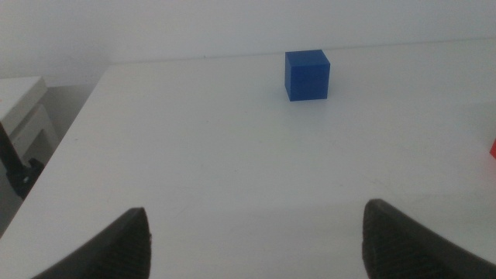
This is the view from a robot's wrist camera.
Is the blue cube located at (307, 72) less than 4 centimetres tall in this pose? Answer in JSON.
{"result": false}

